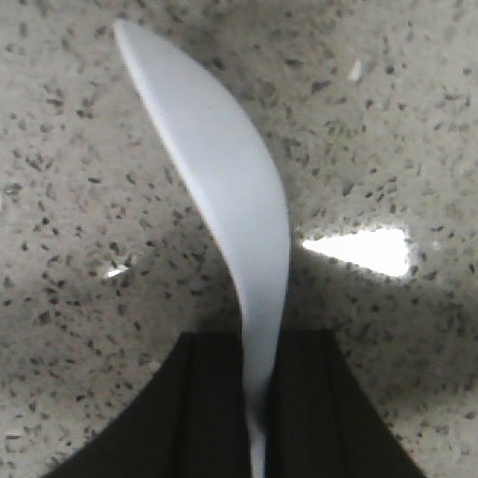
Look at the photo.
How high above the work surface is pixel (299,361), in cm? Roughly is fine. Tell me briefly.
Relative to the work surface, the height of pixel (299,361) is 3 centimeters.
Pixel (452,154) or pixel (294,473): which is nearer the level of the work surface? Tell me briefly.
Of pixel (452,154) and pixel (294,473), pixel (452,154) is lower.
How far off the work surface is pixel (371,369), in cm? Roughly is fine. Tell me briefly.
Relative to the work surface, the height of pixel (371,369) is 0 centimeters.
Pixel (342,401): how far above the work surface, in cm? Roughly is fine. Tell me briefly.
Relative to the work surface, the height of pixel (342,401) is 4 centimeters.
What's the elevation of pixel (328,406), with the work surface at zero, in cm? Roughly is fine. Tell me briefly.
Relative to the work surface, the height of pixel (328,406) is 4 centimeters.
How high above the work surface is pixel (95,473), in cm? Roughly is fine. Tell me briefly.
Relative to the work surface, the height of pixel (95,473) is 6 centimeters.
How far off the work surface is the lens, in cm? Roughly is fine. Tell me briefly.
The lens's height over the work surface is 12 centimeters.
